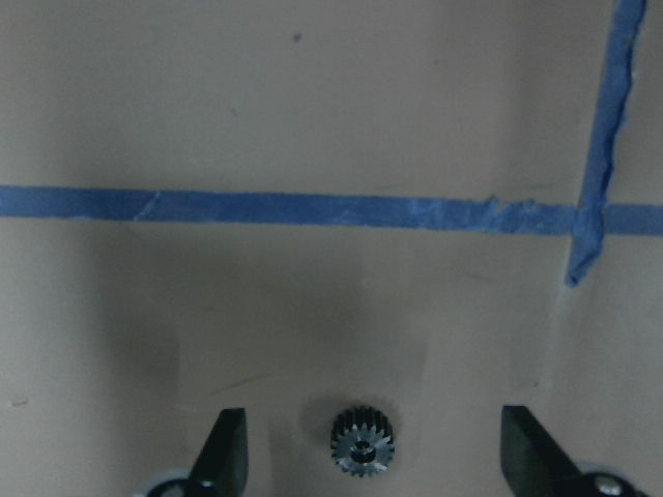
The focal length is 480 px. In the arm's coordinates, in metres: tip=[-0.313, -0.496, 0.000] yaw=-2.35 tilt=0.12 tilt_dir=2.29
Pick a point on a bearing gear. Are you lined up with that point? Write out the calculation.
Bearing gear: at (363, 444)
Spot straight below the gripper: (370, 408)
Gap right in the image ≈ -0.002 m
Gap up in the image ≈ -0.012 m
Image right, in the arm's axes = (cos(yaw), sin(yaw)) = (cos(-2.35), sin(-2.35)) = (-0.703, -0.711)
Image up, in the arm's axes = (-sin(yaw), cos(yaw)) = (0.711, -0.703)
Move = gap right * image right + gap up * image up = -0.002 * (-0.703, -0.711) + (-0.012) * (0.711, -0.703) = (-0.007, 0.010) m
Goal = tip + move = (-0.313, -0.496) + (-0.007, 0.010) = (-0.320, -0.486) m
Distance to move = sqrt((-0.007)^2 + 0.010^2) = 0.012 m
Lined up (within 0.02 m)? 0.012 < 0.02, so yes
